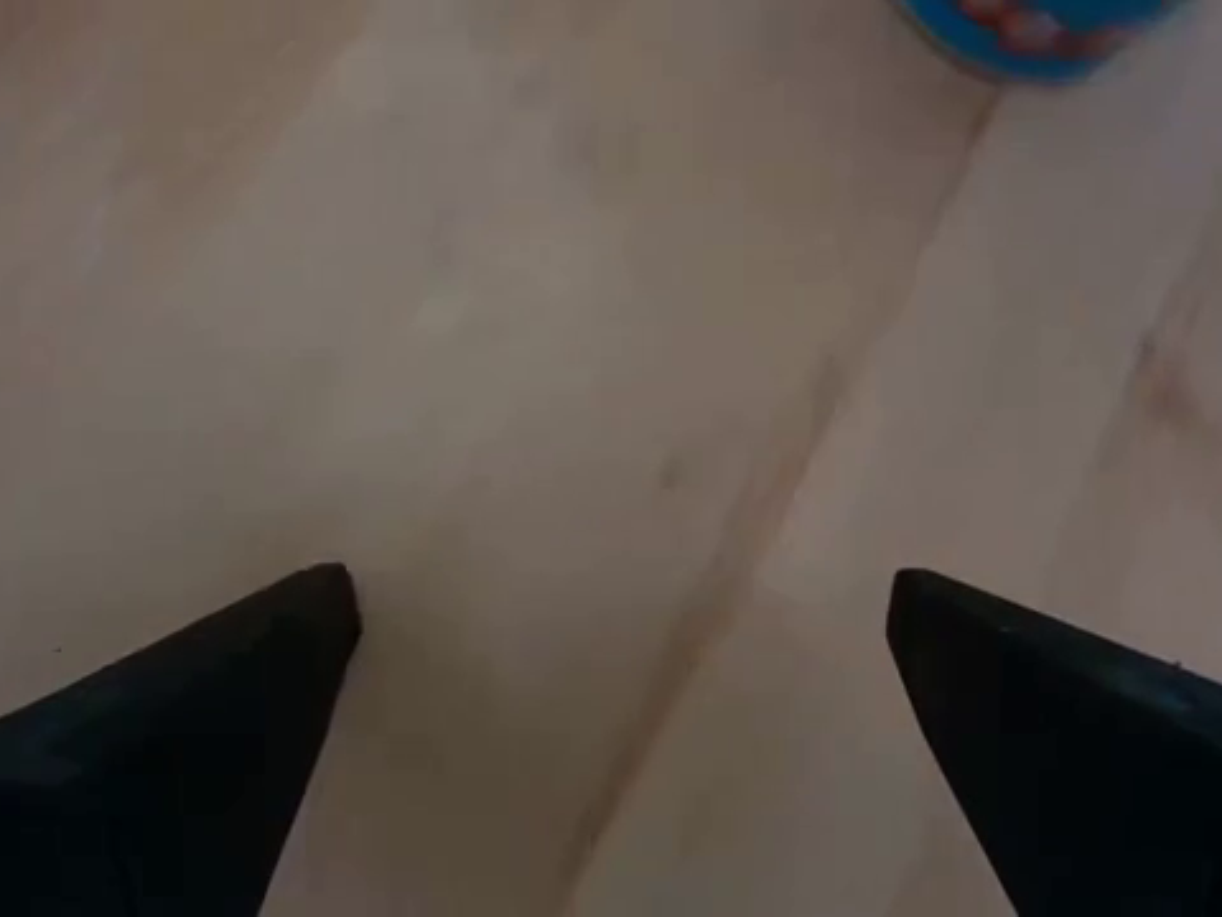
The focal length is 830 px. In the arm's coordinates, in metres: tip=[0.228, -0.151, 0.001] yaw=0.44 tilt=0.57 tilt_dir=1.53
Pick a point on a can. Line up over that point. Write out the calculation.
Can: pixel (1027, 39)
Going straight down, the gripper lands at: (608, 609)
Offset right in the image ~ 0.068 m
Offset up in the image ~ 0.092 m
Image right, in the arm's axes = (cos(yaw), sin(yaw)) = (cos(0.44), sin(0.44)) = (0.905, 0.426)
Image up, in the arm's axes = (-sin(yaw), cos(yaw)) = (-0.426, 0.905)
Move = offset right * image right + offset up * image up = 0.068 * (0.905, 0.426) + 0.092 * (-0.426, 0.905) = (0.022, 0.112) m
Goal = tip + move = (0.228, -0.151) + (0.022, 0.112) = (0.250, -0.039) m
Length of the move = sqrt(0.022**2 + 0.112**2) = 0.114 m
Lined up before moving (within 0.02 m)? 0.114 >= 0.02, so no
